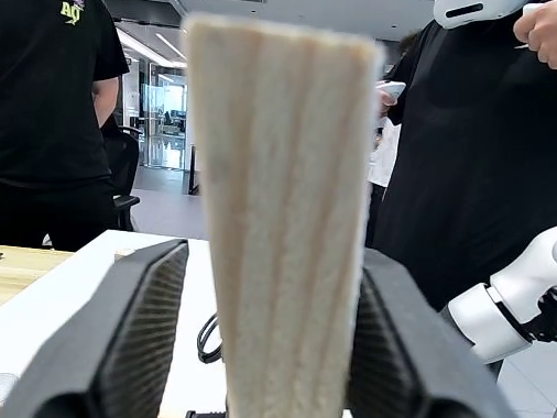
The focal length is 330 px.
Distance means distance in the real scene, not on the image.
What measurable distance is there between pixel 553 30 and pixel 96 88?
1089mm

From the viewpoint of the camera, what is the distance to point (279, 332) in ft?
0.211

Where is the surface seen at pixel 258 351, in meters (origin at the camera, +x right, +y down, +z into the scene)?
(-0.004, 0.029, 0.065)

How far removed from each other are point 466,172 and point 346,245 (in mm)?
686

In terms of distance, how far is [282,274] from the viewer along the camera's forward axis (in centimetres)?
6.2

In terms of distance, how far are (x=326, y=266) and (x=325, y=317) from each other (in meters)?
0.011

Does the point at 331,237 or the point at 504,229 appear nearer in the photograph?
the point at 331,237

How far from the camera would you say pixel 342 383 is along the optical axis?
6.8 centimetres

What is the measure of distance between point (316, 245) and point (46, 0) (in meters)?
1.152

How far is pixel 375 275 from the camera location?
73mm

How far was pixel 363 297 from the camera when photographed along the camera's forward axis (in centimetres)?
6.9

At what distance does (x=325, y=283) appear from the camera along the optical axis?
6.3 centimetres

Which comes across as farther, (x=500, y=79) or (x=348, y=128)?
(x=500, y=79)

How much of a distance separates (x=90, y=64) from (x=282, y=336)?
1.153m

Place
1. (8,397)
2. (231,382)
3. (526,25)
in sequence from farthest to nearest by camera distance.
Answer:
1. (526,25)
2. (231,382)
3. (8,397)

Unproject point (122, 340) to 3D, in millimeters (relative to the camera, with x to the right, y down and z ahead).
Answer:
(-29, 24, 58)

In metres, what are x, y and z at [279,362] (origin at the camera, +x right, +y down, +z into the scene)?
(0.000, 0.031, 0.065)

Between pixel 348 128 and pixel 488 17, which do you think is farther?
pixel 488 17

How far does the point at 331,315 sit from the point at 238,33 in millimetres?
51

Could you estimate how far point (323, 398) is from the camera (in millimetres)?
69

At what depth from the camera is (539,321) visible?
1.084 ft

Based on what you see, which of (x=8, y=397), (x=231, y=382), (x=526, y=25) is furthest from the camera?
(x=526, y=25)

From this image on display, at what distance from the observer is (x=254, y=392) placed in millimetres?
67
